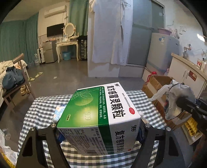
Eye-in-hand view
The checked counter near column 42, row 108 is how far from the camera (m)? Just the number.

0.27

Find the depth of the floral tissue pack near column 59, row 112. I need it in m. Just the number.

0.25

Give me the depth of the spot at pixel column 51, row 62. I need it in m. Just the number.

2.40

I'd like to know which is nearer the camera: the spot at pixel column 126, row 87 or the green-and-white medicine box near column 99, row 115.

green-and-white medicine box near column 99, row 115

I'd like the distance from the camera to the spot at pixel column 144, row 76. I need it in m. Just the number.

1.55

